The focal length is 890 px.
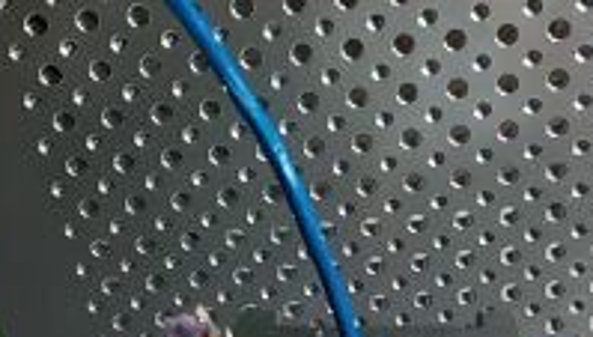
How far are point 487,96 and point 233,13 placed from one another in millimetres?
105

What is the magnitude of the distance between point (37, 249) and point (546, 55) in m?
0.234

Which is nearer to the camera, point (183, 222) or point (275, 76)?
point (275, 76)

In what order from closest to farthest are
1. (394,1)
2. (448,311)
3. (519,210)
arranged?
(394,1) < (519,210) < (448,311)

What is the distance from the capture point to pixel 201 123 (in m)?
0.374

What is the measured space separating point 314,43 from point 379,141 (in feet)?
0.161

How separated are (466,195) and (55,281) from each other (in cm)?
18.9

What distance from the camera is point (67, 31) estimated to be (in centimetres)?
36.1

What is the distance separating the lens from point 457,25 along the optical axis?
0.348 m

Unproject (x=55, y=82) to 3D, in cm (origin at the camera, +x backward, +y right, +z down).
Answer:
(-37.3, -9.6, -3.4)

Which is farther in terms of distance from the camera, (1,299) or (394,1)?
(1,299)

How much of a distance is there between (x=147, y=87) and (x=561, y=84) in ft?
0.545

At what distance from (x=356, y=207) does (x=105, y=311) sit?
0.128m

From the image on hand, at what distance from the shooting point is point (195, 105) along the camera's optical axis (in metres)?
0.371

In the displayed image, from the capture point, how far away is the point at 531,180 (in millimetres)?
374

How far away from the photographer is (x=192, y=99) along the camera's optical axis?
0.370 meters

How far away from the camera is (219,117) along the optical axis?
372 mm

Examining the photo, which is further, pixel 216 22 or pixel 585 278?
pixel 585 278

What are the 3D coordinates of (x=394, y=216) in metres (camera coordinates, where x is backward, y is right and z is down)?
(-0.386, 0.043, 0.021)

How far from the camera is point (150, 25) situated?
35.8 cm

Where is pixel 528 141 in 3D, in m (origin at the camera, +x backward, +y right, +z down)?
(-0.366, 0.096, -0.011)

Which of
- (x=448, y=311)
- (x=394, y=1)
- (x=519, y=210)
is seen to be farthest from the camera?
(x=448, y=311)

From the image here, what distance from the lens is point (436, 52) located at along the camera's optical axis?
353mm
